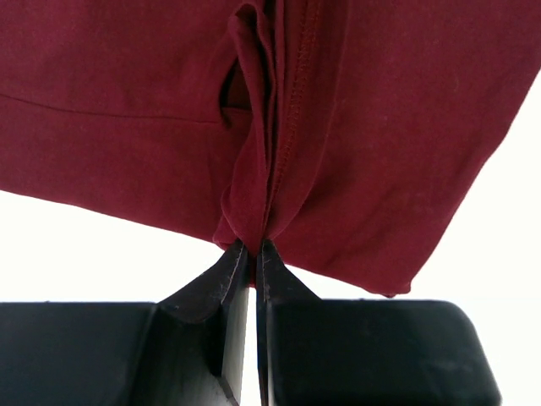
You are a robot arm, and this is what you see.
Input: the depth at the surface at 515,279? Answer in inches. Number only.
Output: 9.3
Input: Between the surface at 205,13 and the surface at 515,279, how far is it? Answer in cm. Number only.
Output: 27.0
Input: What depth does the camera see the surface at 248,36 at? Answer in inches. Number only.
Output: 6.5
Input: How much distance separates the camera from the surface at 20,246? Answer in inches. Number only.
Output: 9.3
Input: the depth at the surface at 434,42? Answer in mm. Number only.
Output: 179
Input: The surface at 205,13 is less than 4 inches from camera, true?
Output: Nope.
